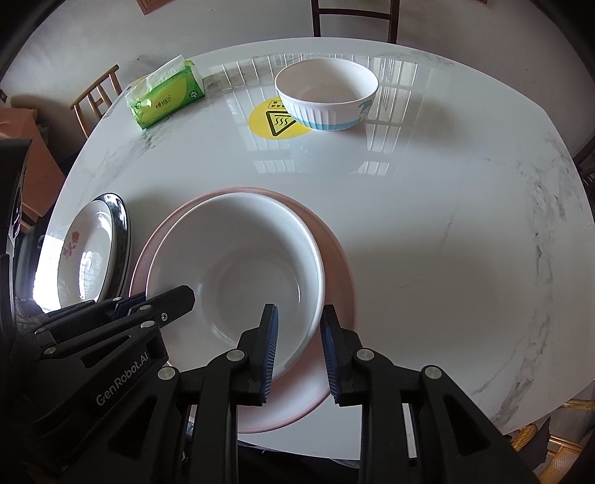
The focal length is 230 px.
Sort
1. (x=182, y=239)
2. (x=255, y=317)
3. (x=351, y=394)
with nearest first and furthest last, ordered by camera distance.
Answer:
(x=351, y=394) → (x=182, y=239) → (x=255, y=317)

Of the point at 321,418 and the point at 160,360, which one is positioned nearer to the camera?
the point at 160,360

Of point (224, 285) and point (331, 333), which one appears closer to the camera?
point (331, 333)

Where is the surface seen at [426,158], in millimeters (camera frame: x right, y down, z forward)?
(153, -111, 221)

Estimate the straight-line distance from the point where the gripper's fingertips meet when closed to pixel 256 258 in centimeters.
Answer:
5.8

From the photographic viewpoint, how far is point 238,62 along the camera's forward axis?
1.107 feet

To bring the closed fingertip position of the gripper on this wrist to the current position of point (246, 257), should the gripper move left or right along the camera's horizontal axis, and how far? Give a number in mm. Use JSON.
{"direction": "left", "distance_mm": 38}

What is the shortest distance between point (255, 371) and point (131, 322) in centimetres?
6.4

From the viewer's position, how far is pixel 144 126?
0.300 m

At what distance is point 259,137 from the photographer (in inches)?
10.10

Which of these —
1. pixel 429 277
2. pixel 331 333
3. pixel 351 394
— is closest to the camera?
pixel 351 394

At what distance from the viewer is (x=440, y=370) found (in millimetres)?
63

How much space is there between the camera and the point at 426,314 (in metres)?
0.177

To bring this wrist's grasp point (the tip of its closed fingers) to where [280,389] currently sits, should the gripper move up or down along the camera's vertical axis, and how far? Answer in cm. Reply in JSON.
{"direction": "down", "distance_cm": 3.7}

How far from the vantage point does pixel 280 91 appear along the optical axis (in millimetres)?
193

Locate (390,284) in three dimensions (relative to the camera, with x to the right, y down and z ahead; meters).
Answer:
(0.083, 0.028, 0.189)

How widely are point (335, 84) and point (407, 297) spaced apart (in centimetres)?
26.6

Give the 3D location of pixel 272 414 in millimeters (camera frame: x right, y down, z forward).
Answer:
(-13, 87, 101)

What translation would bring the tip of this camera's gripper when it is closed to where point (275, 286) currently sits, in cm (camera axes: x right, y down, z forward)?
(-1.6, -1.2, 3.5)

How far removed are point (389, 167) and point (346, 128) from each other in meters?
0.074

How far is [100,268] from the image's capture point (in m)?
0.234

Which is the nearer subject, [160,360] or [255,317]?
[160,360]

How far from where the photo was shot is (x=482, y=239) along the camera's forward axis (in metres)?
0.186

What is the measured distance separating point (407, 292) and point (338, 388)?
144 mm

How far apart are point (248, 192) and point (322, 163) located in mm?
123

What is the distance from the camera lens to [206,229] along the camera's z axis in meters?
0.148

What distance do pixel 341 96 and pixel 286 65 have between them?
0.170m
